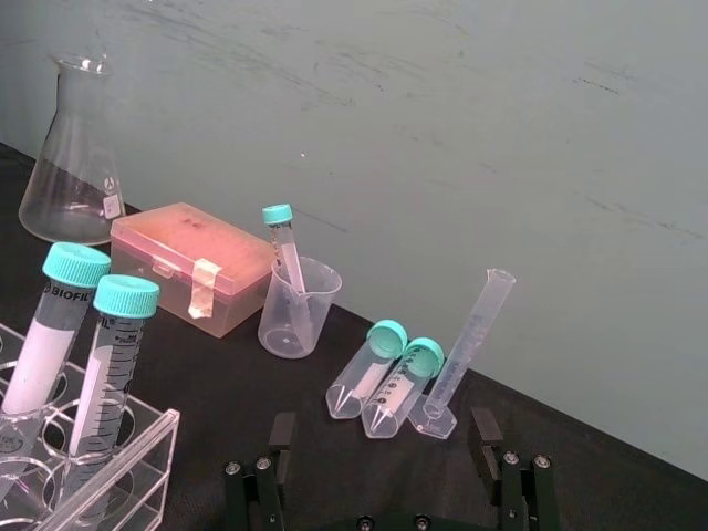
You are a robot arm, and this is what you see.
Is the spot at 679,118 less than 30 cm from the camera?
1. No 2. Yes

1

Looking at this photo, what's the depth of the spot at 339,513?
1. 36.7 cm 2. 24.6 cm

2

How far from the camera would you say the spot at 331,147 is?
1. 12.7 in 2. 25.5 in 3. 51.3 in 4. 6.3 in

2

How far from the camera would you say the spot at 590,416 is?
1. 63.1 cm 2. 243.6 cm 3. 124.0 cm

1

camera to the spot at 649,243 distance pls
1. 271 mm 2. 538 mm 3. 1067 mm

2

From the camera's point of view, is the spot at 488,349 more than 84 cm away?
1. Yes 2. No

2

